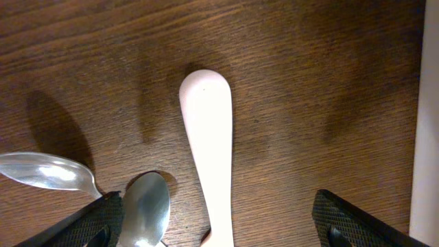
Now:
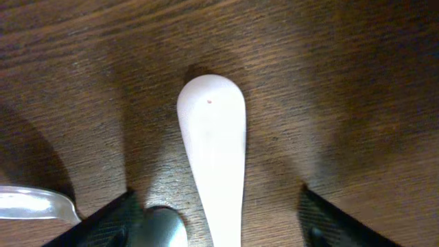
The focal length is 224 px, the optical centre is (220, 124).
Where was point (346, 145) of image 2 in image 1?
[313, 127]
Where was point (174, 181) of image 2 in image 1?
[176, 157]
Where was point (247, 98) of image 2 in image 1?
[233, 88]
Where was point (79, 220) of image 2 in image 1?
[98, 193]
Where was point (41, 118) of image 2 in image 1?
[73, 104]
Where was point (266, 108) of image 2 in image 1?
[248, 96]
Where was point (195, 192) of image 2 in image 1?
[192, 167]
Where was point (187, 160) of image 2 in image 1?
[187, 139]
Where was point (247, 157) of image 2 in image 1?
[235, 137]
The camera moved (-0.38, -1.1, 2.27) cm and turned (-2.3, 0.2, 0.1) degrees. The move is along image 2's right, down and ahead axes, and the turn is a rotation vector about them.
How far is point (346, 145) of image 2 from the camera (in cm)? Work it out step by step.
In image 1: (313, 127)
Lens distortion: small
Corrected for the turn = (313, 127) rotated by (2.3, -0.2, -0.1) degrees = (312, 118)
Disparity in x = 312 − 346 = -34 px
Pixels from centre = 312 − 220 = 92 px
Depth = (focal length × move right − pixels from centre × move ahead) ÷ disparity = (224 × (-0.38) − 92 × 2.27) ÷ (-34) = (-85.12 − 208.84) ÷ (-34) = -293.96 ÷ (-34) = 8.6 cm
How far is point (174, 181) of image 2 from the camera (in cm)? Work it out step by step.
In image 1: (176, 157)
Lens distortion: small
Corrected for the turn = (176, 157) rotated by (2.3, -0.2, -0.1) degrees = (175, 148)
Disparity in y = 148 − 181 = -33 px
Pixels from centre = 148 − 124 = 24 px
Depth = (focal length × move down − pixels from centre × move ahead) ÷ disparity = (224 × (-1.1) − 24 × 2.27) ÷ (-33) = (-246.4 − 54.48) ÷ (-33) = -300.88 ÷ (-33) = 9.1 cm
